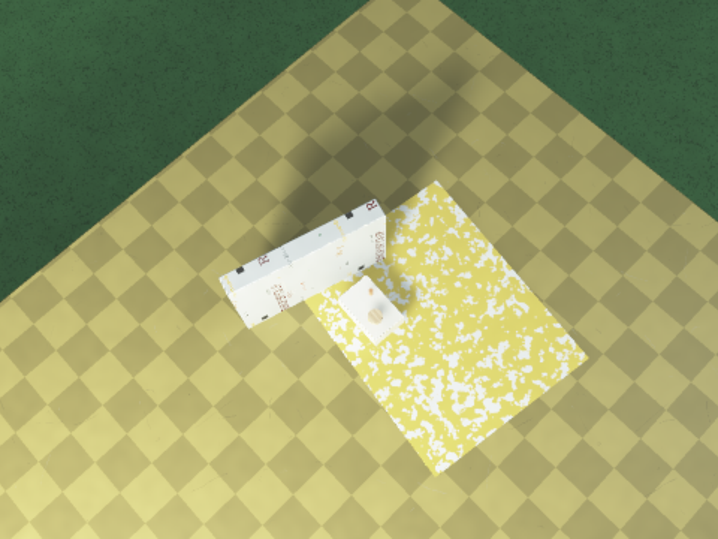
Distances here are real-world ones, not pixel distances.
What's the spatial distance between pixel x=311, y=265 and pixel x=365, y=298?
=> 85 millimeters
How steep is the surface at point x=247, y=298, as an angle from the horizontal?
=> 90 deg
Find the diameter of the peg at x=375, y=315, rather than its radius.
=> 16 millimeters
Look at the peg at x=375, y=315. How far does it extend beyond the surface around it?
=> 7 millimeters
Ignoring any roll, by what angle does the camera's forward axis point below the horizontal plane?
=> 70 deg
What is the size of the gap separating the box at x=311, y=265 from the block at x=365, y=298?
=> 15 millimeters
